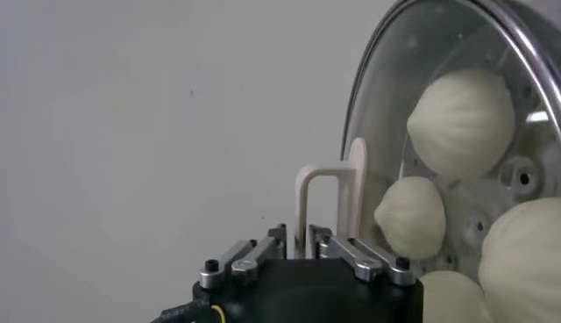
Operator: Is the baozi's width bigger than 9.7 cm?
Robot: Nope.
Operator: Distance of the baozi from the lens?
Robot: 24.7 cm.
